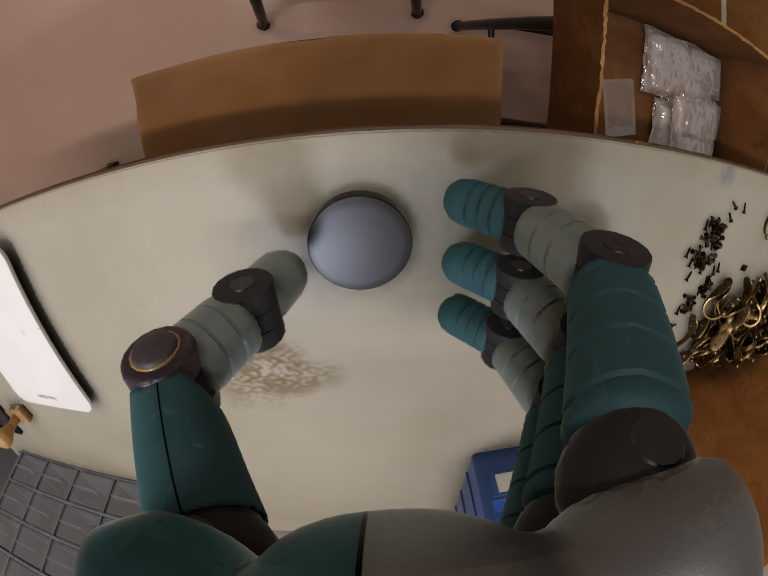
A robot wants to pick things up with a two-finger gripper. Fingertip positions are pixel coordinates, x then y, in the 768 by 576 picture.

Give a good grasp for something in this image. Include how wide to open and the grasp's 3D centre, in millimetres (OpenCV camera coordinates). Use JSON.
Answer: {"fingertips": [[293, 239], [426, 238]], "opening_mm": 87, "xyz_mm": [-16, -32, 231]}

